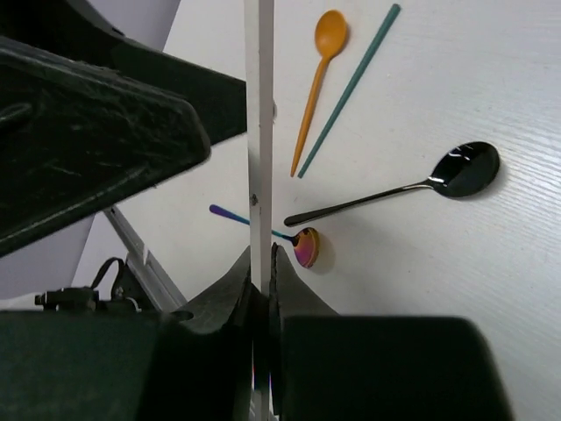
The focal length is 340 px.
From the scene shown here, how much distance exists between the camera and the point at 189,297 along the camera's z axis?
18.77 inches

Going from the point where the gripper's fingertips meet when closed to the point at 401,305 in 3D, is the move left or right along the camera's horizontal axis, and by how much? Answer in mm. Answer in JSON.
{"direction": "right", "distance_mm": 106}

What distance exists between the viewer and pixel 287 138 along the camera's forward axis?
1.294ft

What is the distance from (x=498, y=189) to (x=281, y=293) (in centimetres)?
22.5

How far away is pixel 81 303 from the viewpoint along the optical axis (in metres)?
0.448

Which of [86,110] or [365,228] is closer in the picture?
[86,110]

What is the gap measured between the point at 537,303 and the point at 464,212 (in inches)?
3.00

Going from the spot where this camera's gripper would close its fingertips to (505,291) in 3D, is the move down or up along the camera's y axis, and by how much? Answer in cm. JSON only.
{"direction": "down", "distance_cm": 3.6}

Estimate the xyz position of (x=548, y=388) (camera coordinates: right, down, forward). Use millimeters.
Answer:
(168, 109, 214)

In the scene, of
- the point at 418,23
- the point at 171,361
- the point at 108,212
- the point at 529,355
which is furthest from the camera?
the point at 108,212

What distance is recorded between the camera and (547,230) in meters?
0.225

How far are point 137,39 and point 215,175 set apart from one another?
0.368 m

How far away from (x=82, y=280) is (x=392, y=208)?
0.694 meters

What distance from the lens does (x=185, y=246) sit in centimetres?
50.3

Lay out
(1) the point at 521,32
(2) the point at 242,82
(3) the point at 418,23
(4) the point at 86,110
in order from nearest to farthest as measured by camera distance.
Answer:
(4) the point at 86,110 → (2) the point at 242,82 → (1) the point at 521,32 → (3) the point at 418,23

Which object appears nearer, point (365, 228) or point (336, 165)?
point (365, 228)

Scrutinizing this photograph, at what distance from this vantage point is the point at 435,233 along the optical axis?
0.272 metres

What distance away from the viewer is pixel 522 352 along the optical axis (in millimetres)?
225

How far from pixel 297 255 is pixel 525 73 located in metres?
0.239

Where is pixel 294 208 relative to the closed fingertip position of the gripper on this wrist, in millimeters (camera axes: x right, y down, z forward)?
(21, -25, 224)

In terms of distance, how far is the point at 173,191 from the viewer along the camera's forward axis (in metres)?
0.545

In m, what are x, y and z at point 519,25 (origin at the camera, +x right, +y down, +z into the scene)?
(0.178, -0.142, 0.254)

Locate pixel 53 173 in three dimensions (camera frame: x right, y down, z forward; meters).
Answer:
(-0.049, -0.009, 0.073)

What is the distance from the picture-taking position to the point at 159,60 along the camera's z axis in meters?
0.142

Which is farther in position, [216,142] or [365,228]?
[365,228]

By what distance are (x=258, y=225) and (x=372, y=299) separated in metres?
0.234

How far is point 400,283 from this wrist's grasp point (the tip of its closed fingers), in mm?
177
